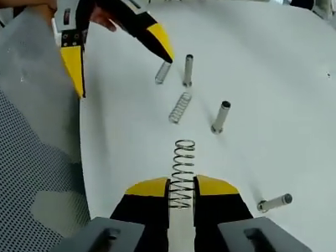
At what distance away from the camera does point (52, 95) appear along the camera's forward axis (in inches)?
9.39

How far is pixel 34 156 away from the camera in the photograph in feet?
0.598

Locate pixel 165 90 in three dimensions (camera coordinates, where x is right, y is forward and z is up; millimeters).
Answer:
(-4, 290, 58)

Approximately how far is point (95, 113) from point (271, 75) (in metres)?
0.343

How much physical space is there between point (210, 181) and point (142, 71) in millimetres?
262

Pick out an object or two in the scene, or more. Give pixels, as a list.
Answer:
- grey mesh chair (10,155)
- spring (184,165)

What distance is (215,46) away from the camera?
361mm

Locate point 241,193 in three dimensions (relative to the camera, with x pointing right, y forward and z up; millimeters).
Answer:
(91, 200, -89)

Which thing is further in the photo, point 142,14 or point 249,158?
point 249,158

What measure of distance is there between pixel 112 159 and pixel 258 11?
70.2 cm

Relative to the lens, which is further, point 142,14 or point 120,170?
point 120,170

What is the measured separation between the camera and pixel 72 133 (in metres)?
0.258

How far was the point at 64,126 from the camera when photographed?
246 millimetres

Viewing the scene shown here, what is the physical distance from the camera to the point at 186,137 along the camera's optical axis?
0.803 ft

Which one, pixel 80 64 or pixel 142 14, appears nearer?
pixel 80 64

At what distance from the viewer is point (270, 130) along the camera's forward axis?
0.246 metres

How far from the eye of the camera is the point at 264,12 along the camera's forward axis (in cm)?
51.5

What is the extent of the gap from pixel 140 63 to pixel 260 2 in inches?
26.93
